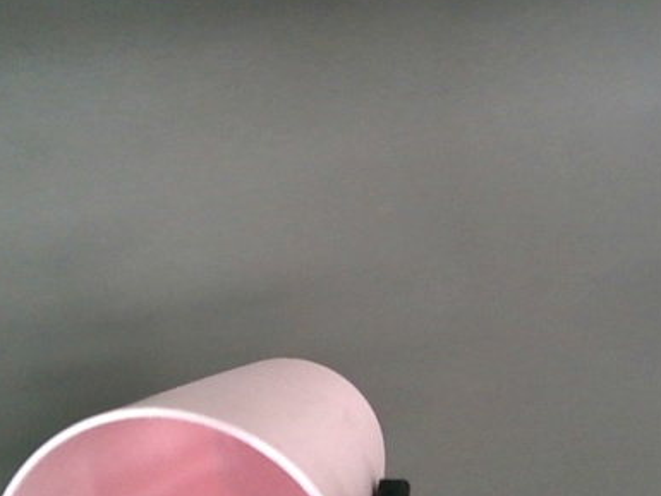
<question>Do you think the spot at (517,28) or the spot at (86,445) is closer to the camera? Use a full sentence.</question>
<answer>Between the spot at (517,28) and the spot at (86,445), the one more in the foreground is the spot at (86,445).</answer>
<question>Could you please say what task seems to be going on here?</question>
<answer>Possibly picking up or placing a cup</answer>
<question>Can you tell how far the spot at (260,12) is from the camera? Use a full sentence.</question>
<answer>Along the camera's viewing axis, the spot at (260,12) is 46.8 centimeters out.</answer>
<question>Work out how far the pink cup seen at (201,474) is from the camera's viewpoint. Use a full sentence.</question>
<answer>The pink cup seen at (201,474) appears at a camera distance of 20.0 centimeters.</answer>
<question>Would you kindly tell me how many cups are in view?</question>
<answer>Just one</answer>
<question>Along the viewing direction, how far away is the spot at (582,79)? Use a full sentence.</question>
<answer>Along the camera's viewing axis, the spot at (582,79) is 45.0 centimeters out.</answer>
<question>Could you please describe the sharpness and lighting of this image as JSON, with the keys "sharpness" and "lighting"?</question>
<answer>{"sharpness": "slightly soft", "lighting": "dim and diffuse"}</answer>
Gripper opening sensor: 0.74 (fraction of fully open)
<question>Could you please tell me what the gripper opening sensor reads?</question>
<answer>The gripper opening sensor reads 0.74 of fully open.</answer>
